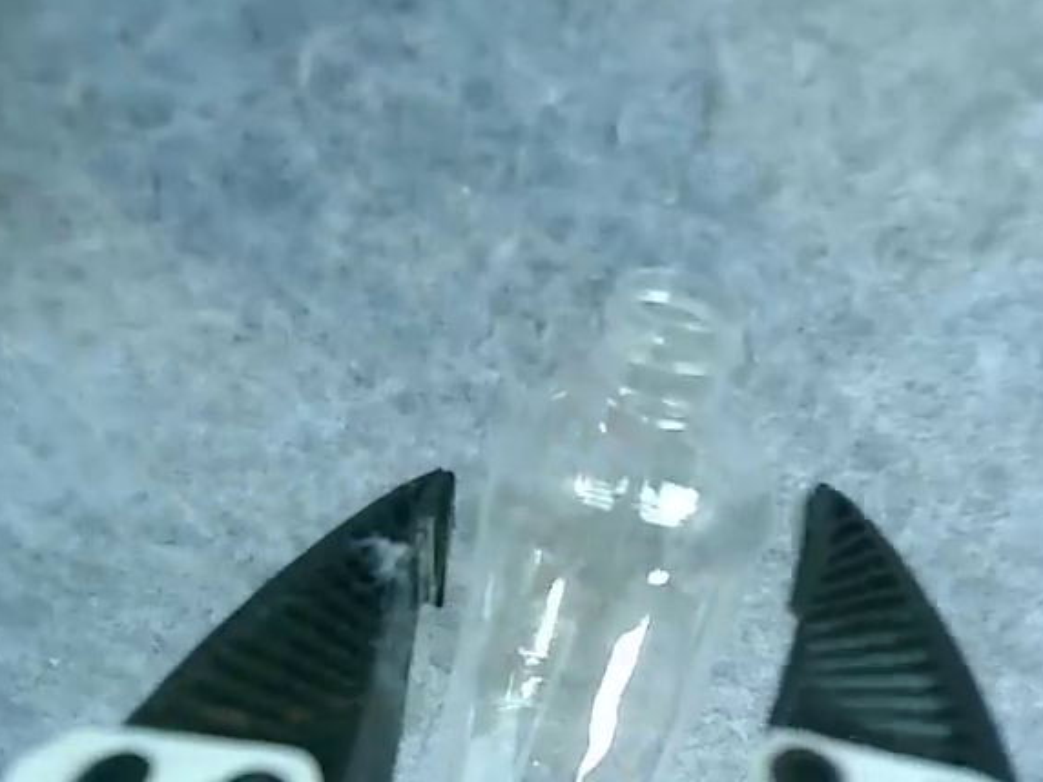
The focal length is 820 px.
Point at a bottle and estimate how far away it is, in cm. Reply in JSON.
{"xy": [670, 485], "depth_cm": 14.1}
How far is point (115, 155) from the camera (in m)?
0.125
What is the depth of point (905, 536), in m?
0.145
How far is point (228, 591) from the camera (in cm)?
16.8
